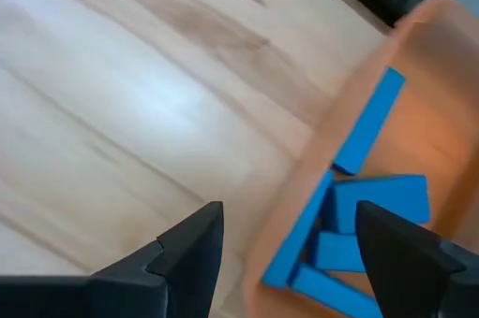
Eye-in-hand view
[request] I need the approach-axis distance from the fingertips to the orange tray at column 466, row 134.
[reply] Around 12.8cm.
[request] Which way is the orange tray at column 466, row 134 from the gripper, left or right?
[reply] Right.
